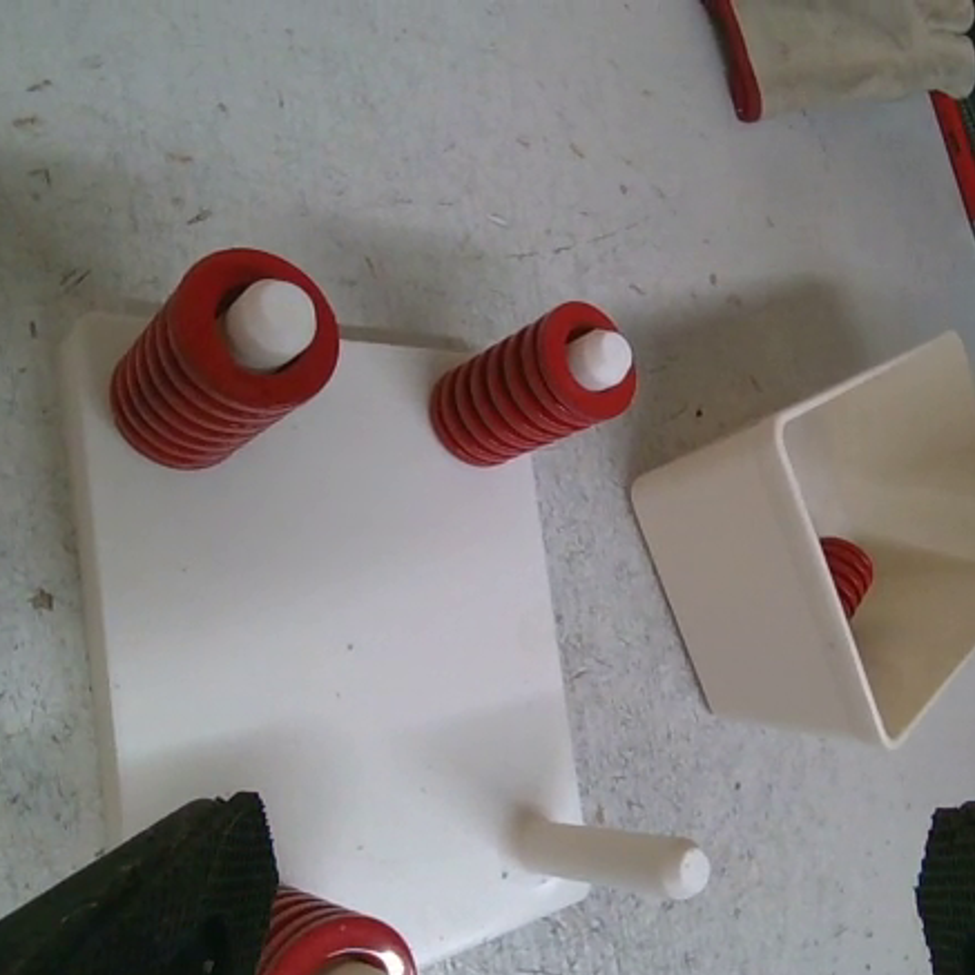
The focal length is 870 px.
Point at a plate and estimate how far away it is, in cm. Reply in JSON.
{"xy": [320, 648], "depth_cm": 21.2}
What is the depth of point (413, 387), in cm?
24.1
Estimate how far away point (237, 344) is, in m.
0.155
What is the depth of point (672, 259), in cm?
34.3
